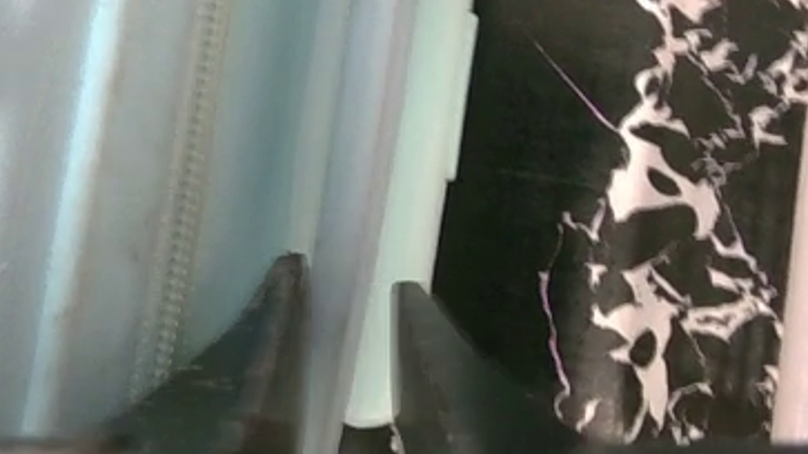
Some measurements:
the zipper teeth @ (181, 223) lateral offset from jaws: left by 22 mm
